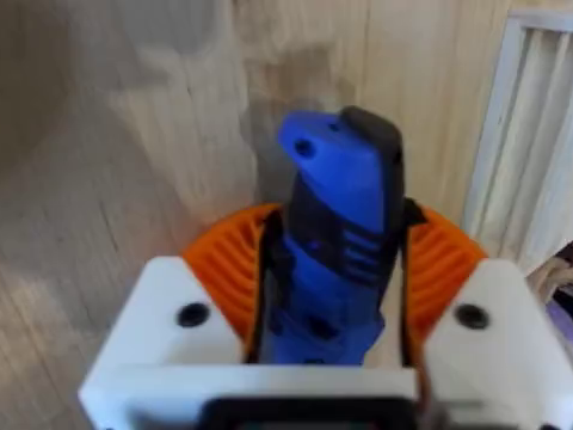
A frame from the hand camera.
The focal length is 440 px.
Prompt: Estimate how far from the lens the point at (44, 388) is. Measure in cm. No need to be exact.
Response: I'd say 16 cm.

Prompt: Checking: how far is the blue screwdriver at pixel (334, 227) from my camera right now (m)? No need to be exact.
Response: That's 0.16 m.

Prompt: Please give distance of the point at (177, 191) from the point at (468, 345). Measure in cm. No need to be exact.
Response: Roughly 11 cm.

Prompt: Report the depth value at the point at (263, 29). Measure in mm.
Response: The point at (263, 29) sits about 162 mm away.

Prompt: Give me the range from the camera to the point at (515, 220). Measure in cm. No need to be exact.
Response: Depth: 31 cm.

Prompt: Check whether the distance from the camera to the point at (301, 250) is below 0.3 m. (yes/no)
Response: Yes.

